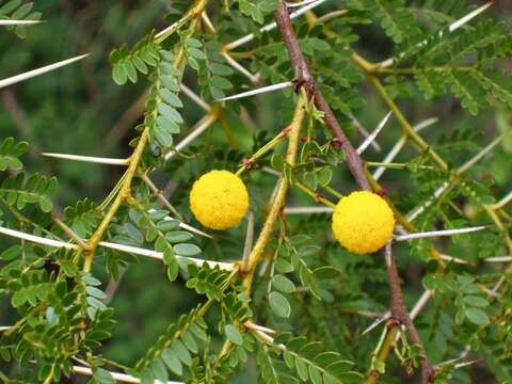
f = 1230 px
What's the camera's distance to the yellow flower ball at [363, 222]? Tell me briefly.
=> About 22.5 centimeters.
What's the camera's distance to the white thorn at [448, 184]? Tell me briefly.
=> About 27.5 centimeters.
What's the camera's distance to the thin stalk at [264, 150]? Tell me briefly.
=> About 23.0 centimeters.
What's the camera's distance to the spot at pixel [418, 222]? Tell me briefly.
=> About 26.8 centimeters.
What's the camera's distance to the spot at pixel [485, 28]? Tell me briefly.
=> About 26.7 centimeters.
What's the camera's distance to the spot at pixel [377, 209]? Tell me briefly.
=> About 22.6 centimeters.
